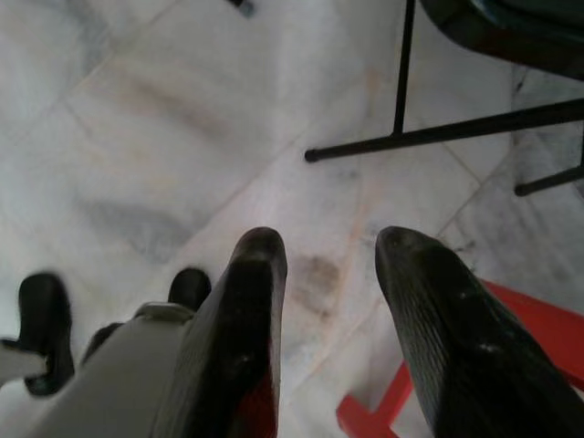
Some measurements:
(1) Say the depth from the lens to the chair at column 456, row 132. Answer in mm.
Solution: About 469mm
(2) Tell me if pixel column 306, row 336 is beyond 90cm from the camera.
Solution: Nope
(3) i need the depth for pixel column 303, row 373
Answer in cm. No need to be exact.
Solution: About 67cm
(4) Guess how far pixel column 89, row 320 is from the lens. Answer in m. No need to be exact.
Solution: About 0.62m
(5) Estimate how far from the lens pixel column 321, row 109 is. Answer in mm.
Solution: About 685mm
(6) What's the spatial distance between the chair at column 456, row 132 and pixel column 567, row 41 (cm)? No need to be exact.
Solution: About 22cm
